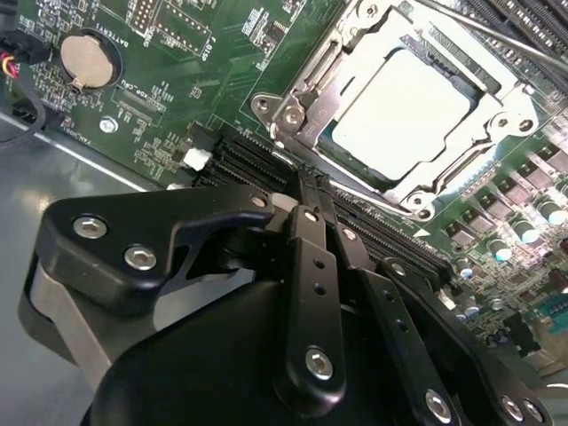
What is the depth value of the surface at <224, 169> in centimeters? 15.8
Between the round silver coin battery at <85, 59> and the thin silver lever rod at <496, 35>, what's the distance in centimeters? 15.3
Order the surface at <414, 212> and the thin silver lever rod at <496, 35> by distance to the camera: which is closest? thin silver lever rod at <496, 35>
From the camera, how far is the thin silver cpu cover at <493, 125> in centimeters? 13.8
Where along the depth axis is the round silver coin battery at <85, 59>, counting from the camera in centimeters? 13.4
